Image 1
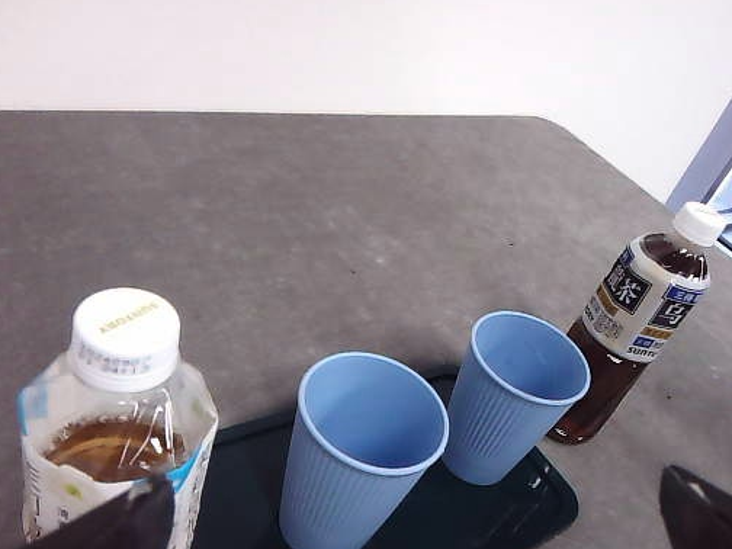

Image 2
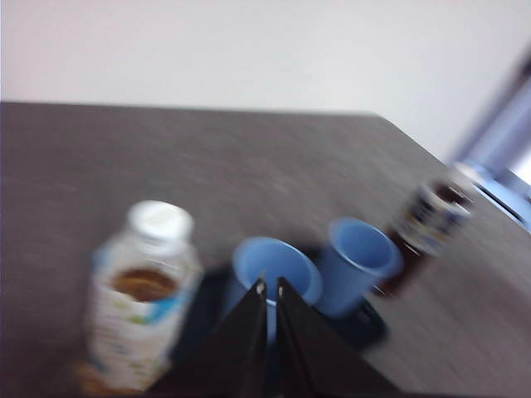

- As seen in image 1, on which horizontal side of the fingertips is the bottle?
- Right
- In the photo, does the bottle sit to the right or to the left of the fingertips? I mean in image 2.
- Right
